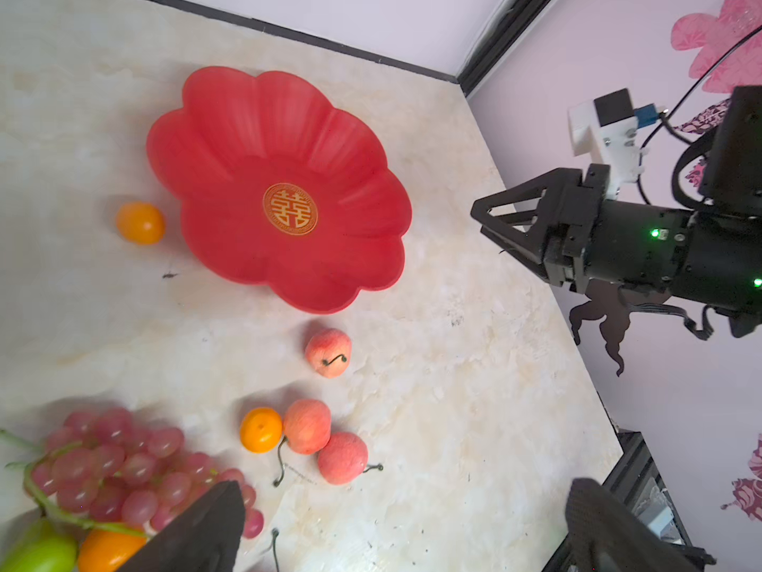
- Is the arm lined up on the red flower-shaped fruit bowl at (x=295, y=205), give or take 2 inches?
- no
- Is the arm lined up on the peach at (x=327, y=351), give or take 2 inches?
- no
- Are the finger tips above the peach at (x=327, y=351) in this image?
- no
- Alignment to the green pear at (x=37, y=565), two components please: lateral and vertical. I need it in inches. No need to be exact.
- left 8 inches and down 5 inches
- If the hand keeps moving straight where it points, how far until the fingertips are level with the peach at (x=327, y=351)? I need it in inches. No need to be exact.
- 8 inches
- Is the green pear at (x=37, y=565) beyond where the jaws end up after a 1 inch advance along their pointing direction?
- yes
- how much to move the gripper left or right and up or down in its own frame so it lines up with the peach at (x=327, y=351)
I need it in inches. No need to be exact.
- left 2 inches and down 4 inches
